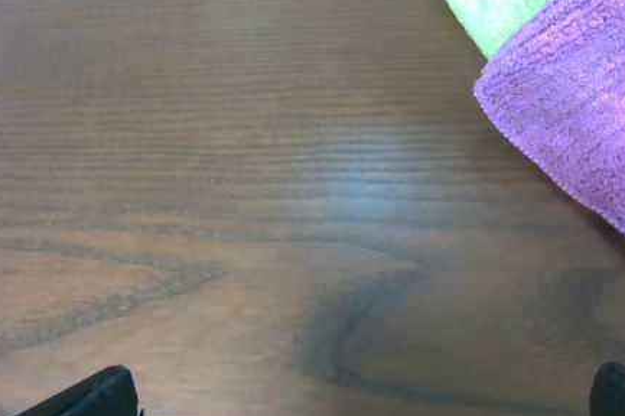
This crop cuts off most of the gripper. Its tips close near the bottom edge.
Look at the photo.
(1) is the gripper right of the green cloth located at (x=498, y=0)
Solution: no
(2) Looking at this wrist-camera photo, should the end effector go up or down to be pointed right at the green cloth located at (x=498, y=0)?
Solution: up
